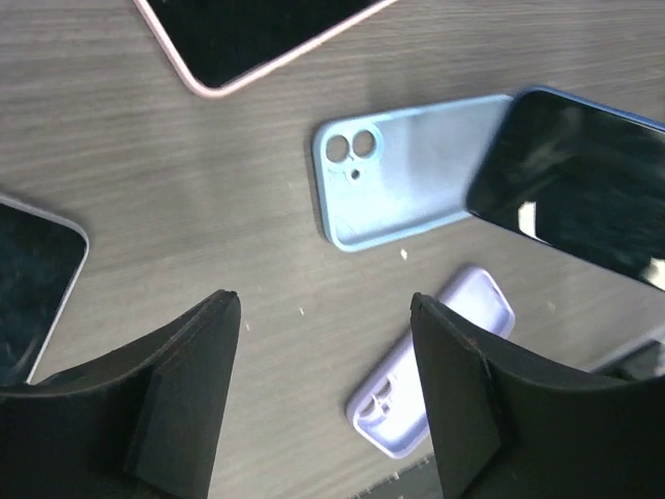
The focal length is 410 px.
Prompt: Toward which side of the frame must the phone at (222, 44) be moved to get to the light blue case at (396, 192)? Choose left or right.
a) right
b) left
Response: a

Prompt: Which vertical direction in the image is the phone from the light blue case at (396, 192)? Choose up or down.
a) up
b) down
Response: a

